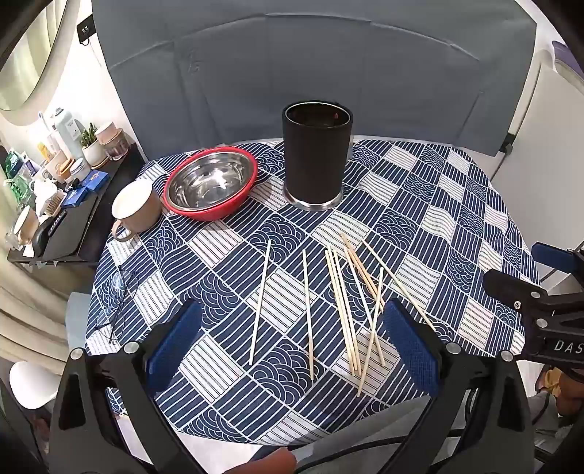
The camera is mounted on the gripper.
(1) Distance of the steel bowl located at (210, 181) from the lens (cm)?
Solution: 41.9 cm
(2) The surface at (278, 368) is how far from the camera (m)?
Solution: 0.255 m
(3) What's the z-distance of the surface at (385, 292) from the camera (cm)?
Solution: 30.9 cm
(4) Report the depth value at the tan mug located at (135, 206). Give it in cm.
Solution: 33.5 cm
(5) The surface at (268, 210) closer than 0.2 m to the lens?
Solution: No
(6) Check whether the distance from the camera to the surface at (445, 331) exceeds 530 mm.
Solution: No
